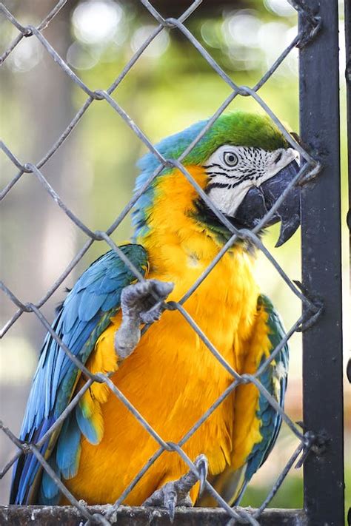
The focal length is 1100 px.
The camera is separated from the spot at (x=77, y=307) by 916 millimeters.
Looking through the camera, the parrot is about 935 millimeters away.
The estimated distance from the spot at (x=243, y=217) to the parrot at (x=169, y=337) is 134 millimeters.
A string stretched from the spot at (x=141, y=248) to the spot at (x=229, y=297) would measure 89 millimeters.
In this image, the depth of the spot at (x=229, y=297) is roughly 959 millimeters.
